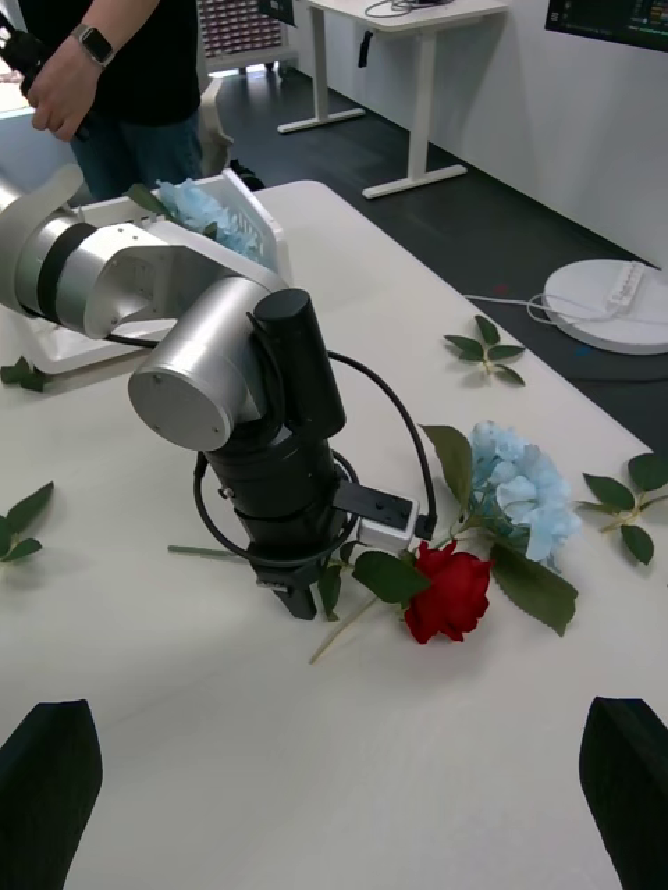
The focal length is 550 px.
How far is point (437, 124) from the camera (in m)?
2.920
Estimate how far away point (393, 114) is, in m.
3.261
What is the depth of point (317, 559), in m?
0.427
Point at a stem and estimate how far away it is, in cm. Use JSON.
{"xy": [358, 613], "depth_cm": 49.9}
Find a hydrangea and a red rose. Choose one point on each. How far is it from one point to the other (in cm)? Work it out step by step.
Hydrangea: at (514, 487), depth: about 49.4 cm
Red rose: at (455, 601), depth: about 43.9 cm
Offset across the image: about 11.0 cm
Depth offset = 49.4 - 43.9 = 5.5 cm
Straight-line distance = sqrt(offset across the image^2 + depth offset^2) = sqrt(11.0^2 + 5.5^2) = 12.3 cm
